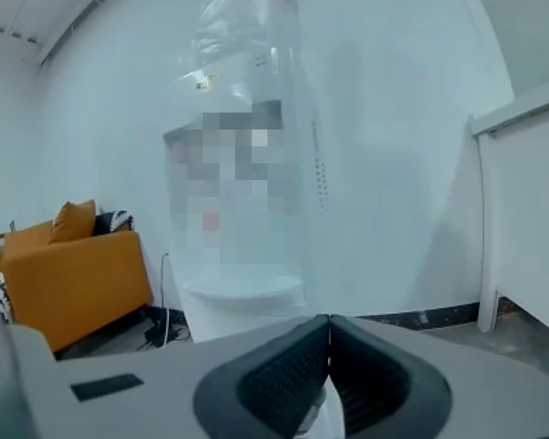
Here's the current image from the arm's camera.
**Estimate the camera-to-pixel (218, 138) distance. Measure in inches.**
14.6 inches.

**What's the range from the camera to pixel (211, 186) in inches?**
15.6 inches.

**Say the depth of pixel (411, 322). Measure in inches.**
25.8 inches.

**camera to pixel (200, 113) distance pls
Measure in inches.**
13.8 inches.

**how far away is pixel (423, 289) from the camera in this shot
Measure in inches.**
24.8 inches.

